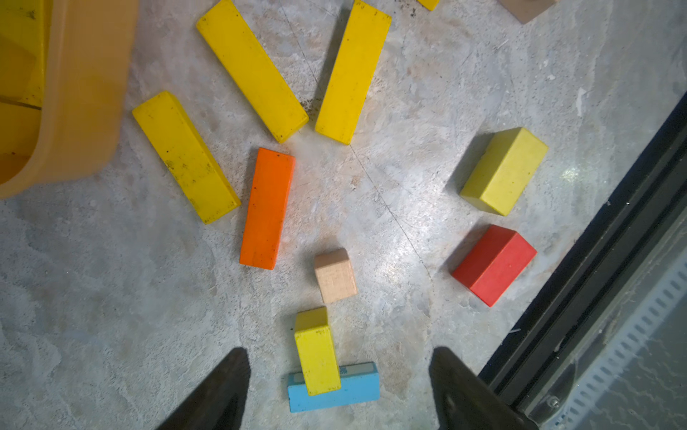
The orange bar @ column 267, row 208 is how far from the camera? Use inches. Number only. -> 7.5
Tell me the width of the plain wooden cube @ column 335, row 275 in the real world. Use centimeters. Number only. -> 2.9
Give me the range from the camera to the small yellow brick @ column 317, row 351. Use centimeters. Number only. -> 19.8
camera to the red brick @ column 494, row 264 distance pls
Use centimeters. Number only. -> 19.9
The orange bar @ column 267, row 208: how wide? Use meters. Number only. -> 0.029
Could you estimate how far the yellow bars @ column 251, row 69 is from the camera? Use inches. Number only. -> 6.8
